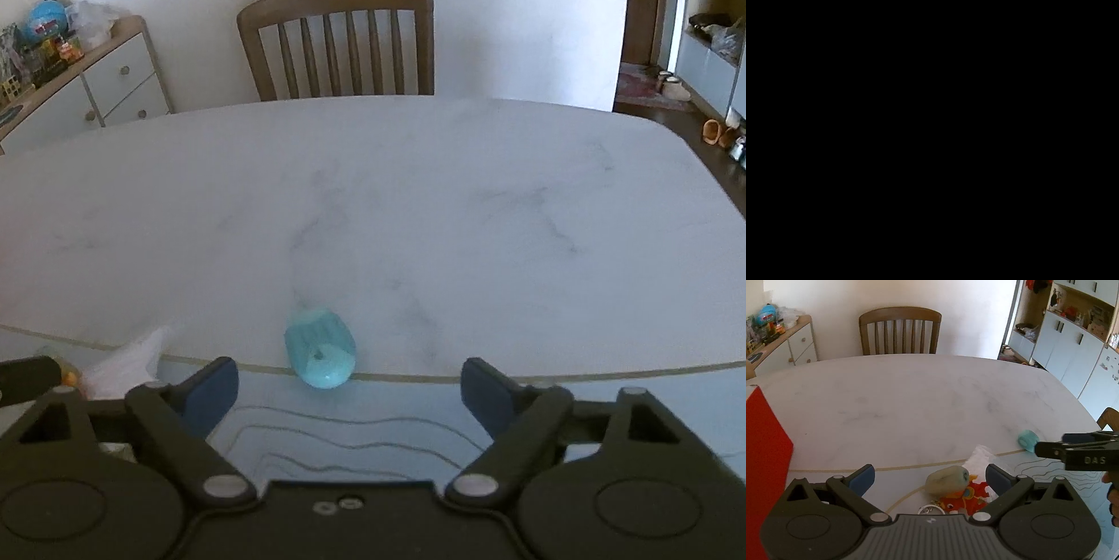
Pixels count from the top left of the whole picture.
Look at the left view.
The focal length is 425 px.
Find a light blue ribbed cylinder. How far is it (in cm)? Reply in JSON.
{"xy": [319, 347], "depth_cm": 18.3}
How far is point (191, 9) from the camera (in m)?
0.892
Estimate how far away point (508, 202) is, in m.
0.257
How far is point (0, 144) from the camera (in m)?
0.535
